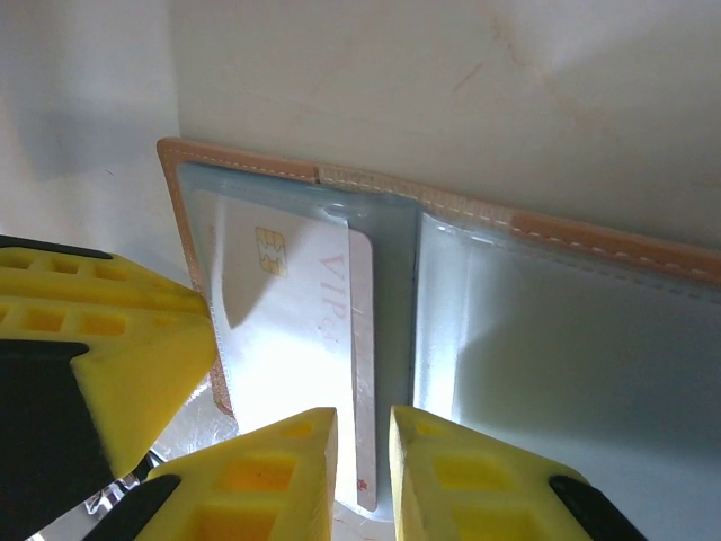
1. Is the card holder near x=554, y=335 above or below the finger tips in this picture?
above
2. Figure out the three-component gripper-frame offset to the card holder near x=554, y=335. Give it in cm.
right 3.2, up 2.8, back 0.6
